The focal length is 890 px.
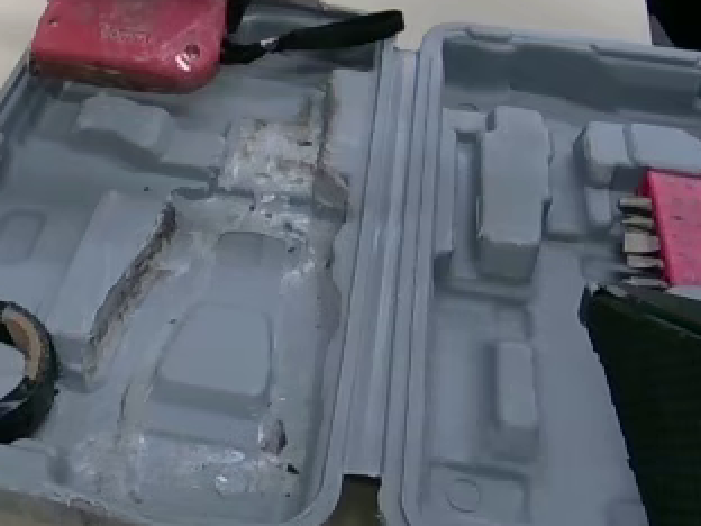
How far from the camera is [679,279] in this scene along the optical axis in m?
0.24

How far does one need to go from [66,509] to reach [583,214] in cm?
16.3

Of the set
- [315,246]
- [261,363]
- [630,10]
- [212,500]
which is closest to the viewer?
[212,500]

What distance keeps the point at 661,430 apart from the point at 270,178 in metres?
0.19

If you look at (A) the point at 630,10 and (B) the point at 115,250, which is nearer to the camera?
(B) the point at 115,250

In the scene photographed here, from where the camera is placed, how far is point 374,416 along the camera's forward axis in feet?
0.66

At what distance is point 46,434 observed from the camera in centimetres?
19.7

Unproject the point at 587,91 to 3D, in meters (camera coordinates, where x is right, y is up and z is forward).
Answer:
(0.078, 0.058, 0.308)

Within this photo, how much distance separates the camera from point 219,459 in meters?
0.20

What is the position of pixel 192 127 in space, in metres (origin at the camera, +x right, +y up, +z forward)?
(-0.051, 0.044, 0.279)

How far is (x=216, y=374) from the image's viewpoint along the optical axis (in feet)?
0.70

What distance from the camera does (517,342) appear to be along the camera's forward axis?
0.23m

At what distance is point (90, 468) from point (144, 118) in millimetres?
115

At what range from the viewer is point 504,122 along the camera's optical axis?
27.8 centimetres

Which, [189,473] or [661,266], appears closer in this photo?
[189,473]

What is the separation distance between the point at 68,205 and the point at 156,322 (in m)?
0.05

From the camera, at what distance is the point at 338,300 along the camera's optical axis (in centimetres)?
23.2

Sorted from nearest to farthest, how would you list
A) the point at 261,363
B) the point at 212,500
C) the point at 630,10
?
the point at 212,500, the point at 261,363, the point at 630,10

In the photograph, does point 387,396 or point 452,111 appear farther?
point 452,111

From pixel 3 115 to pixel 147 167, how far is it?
4.8cm

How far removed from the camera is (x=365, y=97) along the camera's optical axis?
0.28m

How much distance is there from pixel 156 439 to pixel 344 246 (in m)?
0.07

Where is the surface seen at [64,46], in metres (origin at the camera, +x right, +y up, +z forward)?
(-0.089, 0.067, 0.264)
